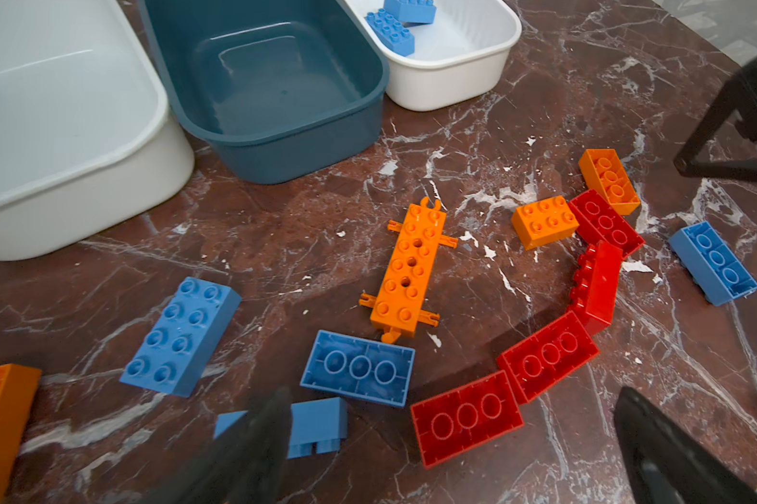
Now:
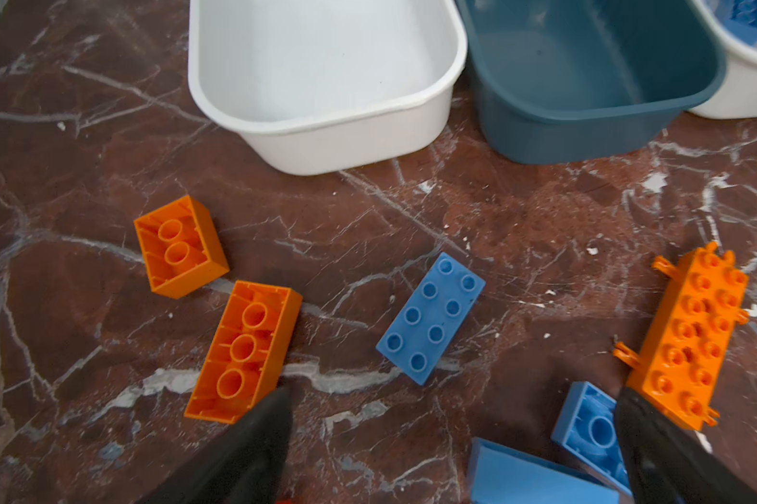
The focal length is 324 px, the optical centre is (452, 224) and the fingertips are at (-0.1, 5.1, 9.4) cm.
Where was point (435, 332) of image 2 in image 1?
[179, 343]
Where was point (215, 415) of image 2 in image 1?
out of view
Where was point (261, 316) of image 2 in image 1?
out of view
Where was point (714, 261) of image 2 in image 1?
[419, 210]
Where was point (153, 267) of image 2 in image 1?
out of view
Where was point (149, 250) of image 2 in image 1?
out of view
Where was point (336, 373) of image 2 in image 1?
[91, 424]
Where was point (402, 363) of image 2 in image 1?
[147, 382]
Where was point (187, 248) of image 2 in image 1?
out of view
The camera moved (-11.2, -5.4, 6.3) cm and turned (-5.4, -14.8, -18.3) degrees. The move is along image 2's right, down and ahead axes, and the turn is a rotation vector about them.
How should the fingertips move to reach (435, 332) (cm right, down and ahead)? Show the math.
Match in image 1: (179, 343)
Lens distortion: small
Without the rotation = (179, 343) rotated by (5.4, 14.8, 18.3) degrees = (287, 231)
Disparity in x = 287 - 435 = -148 px
Pixels from centre = 287 - 452 = -165 px
Depth = (focal length * move right - pixels from centre * move ahead) / disparity = (324 * (-11.2) - (-165) * 6.3) / (-148) = (-3628.8 - (-1039.5)) / (-148) = -2589.3 / (-148) = 17.5 cm
Right of the camera ~ -0.9 cm
Down from the camera ~ 5.5 cm
From the fingertips = (right, down, depth) - fingertips = (-0.9, 5.5, 17.5) - (-0.1, 5.1, 9.4) = (-0.8, 0.4, 8.1) cm
Between the fingers? no
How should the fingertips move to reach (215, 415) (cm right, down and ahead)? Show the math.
Match in image 1: out of view, so can't triangulate
Depth ~ 15.6 cm
Right of the camera ~ -11.4 cm
Down from the camera ~ 8.6 cm
From the fingertips = (right, down, depth) - fingertips = (-11.4, 8.6, 15.6) - (-0.1, 5.1, 9.4) = (-11.3, 3.5, 6.2) cm
Between the fingers? no
